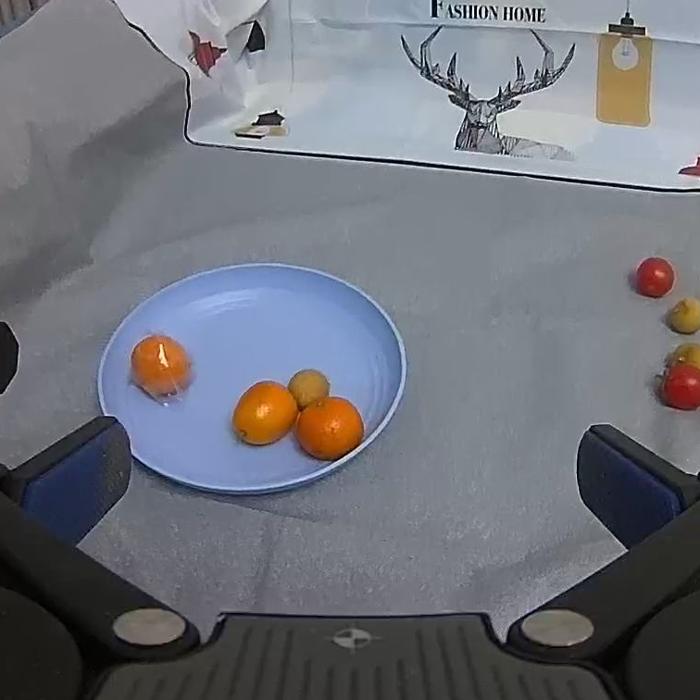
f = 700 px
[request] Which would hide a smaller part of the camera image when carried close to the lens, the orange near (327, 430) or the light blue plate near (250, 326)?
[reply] the orange
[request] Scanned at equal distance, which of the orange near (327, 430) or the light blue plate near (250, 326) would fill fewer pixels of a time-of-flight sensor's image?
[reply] the orange
